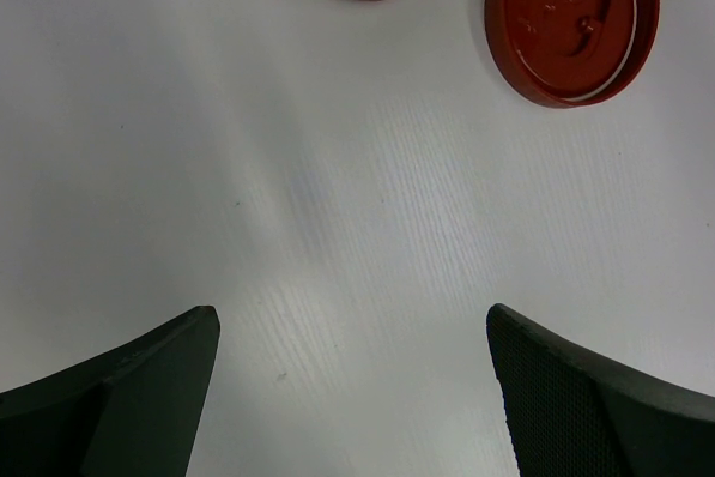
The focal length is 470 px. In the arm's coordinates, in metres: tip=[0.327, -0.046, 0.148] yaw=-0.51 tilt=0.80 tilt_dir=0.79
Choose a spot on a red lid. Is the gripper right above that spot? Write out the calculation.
Red lid: pixel (573, 29)
Where the gripper would land: (291, 266)
Gap right in the picture ≈ 0.182 m
Gap up in the picture ≈ 0.149 m
Picture right, in the arm's axes = (cos(yaw), sin(yaw)) = (cos(-0.51), sin(-0.51)) = (0.873, -0.488)
Picture up, in the arm's axes = (-sin(yaw), cos(yaw)) = (0.488, 0.873)
Move = gap right × picture right + gap up × picture up = 0.182 × (0.873, -0.488) + 0.149 × (0.488, 0.873) = (0.232, 0.041) m
New position = tip + move = (0.327, -0.046) + (0.232, 0.041) = (0.559, -0.005) m
Distance to move = √(0.232² + 0.041²) = 0.236 m
Lined up (within 0.02 m)? 0.236 ≥ 0.02, so no
